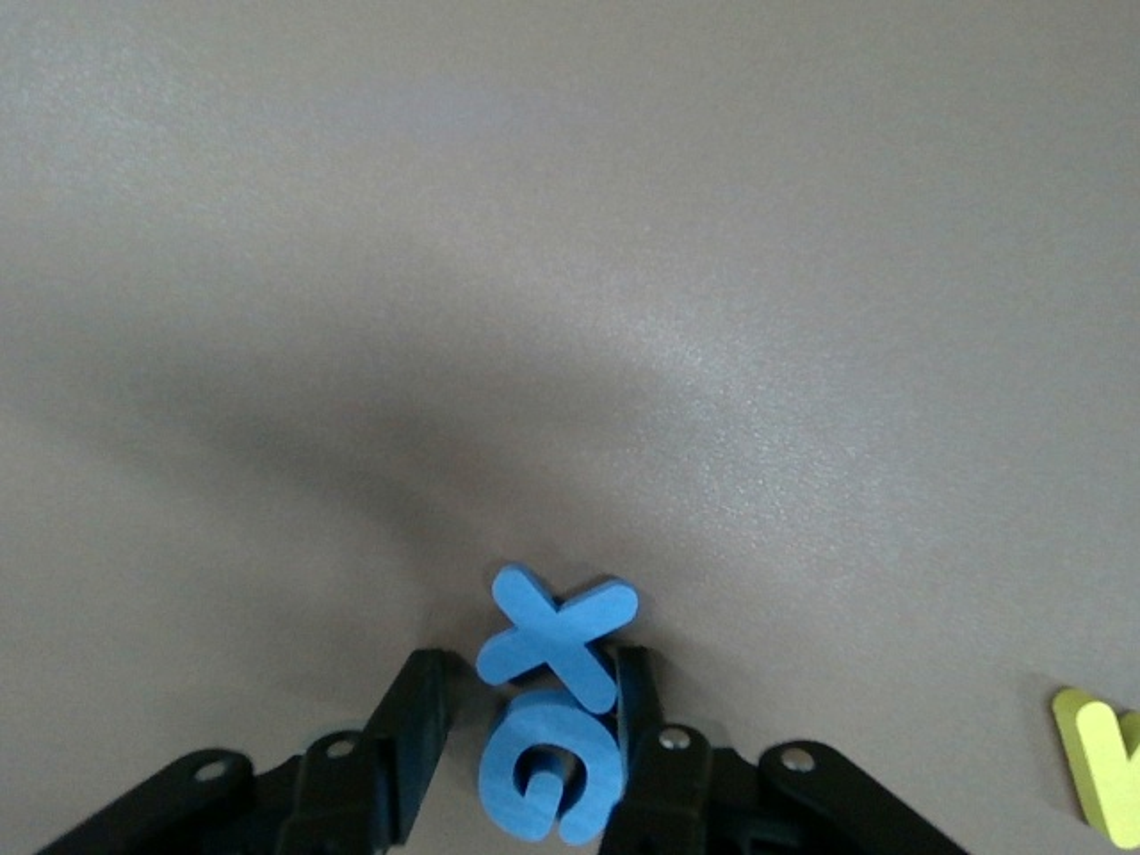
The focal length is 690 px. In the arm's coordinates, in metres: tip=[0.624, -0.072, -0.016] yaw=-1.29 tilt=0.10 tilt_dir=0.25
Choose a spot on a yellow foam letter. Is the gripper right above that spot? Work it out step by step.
Yellow foam letter: pixel (1101, 747)
Where the gripper would land: (528, 681)
Error right in the picture ≈ 0.125 m
Error up in the picture ≈ -0.011 m
Picture right, in the arm's axes = (cos(yaw), sin(yaw)) = (cos(-1.29), sin(-1.29)) = (0.277, -0.961)
Picture up, in the arm's axes = (-sin(yaw), cos(yaw)) = (0.961, 0.277)
Move = error right · picture right + error up · picture up = 0.125 · (0.277, -0.961) + (-0.011) · (0.961, 0.277) = (0.024, -0.123) m
Target = tip + move = (0.624, -0.072) + (0.024, -0.123) = (0.648, -0.195) m
Length of the move = √(0.024² + (-0.123)²) = 0.125 m
Lined up (within 0.02 m)? 0.125 ≥ 0.02, so no
